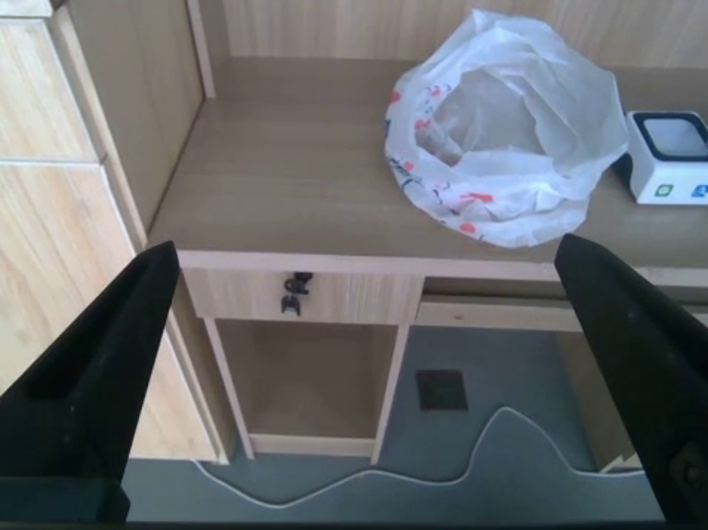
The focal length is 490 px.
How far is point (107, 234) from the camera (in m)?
0.517
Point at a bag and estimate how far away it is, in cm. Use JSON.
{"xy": [505, 126], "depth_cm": 67.4}
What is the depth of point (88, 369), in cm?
8.6
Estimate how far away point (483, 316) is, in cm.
62.7
